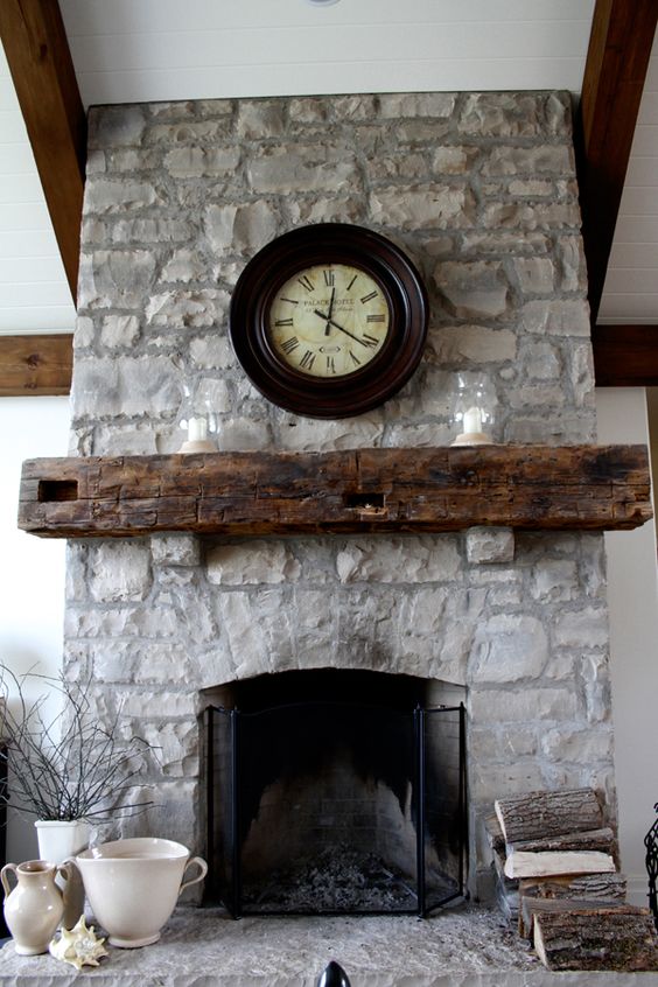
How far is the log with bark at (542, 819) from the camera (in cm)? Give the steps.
Edge pixels: (498, 822), (602, 806)
Physical size ≈ 30.8 cm
Apparent size = sqrt((602 - 498)^2 + (822 - 806)^2) = 105 px
Focal length ≈ 890 px
Distance from the camera = focal length * physical size / apparent size = 890 * 30.8 / 105 = 261.1 cm
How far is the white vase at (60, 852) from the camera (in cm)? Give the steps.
Edge pixels: (66, 821), (68, 929)
Physical size ≈ 31.2 cm
Apparent size = sqrt((68 - 66)^2 + (929 - 821)^2) = 108 px
Distance from the camera = focal length * physical size / apparent size = 890 * 31.2 / 108 = 257.1 cm
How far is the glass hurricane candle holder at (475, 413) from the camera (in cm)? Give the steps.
Edge pixels: (476, 372), (471, 446)
Physical size ≈ 24.0 cm
Apparent size = sqrt((476 - 471)^2 + (446 - 372)^2) = 74 px
Distance from the camera = focal length * physical size / apparent size = 890 * 24.0 / 74 = 288.6 cm
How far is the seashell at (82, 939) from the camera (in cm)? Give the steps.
Edge pixels: (62, 927), (97, 966)
Physical size ≈ 13.8 cm
Apparent size = sqrt((97 - 62)^2 + (966 - 927)^2) = 52 px
Distance from the camera = focal length * physical size / apparent size = 890 * 13.8 / 52 = 236.2 cm
